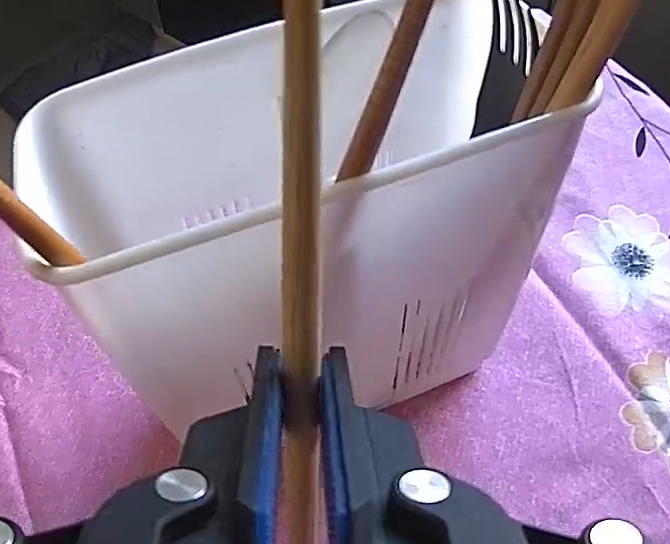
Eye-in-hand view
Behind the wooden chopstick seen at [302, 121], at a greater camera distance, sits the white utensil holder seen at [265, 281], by 53 mm.
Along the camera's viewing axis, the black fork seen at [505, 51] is 170 mm out.
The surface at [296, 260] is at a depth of 104 mm.
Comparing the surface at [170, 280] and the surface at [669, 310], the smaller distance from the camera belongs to the surface at [170, 280].
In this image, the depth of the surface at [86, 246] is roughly 165 mm.
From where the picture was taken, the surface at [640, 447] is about 243 mm away.
